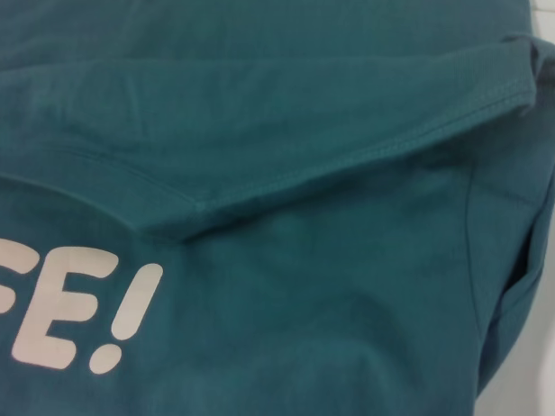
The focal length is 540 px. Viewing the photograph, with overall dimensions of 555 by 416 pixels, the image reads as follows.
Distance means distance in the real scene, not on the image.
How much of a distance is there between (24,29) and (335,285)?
0.254 metres

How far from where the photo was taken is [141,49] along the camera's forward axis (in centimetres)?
31.4

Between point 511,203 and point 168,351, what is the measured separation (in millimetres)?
156

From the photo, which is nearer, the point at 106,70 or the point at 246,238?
the point at 246,238

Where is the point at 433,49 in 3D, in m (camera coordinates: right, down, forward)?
(0.080, -0.081, 0.283)

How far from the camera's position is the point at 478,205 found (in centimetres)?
23.5

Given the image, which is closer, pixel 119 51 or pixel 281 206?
pixel 281 206

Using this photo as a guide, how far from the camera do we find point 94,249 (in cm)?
24.9

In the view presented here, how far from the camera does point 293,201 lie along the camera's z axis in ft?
0.809

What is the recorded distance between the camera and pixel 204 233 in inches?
9.72

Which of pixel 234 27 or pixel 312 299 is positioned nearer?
pixel 312 299

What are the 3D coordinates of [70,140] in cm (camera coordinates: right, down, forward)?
(-10.7, -3.5, 28.4)

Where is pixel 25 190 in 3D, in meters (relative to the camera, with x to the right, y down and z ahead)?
(-0.124, -0.009, 0.272)

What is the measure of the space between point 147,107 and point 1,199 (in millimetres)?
85

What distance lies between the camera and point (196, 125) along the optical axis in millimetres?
270

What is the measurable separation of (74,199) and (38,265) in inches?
1.39

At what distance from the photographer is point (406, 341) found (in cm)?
20.3

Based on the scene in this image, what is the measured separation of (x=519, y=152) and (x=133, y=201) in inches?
6.93

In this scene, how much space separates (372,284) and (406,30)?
0.150m

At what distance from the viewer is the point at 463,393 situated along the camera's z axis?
0.640 feet

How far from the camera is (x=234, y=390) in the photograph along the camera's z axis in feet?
0.664
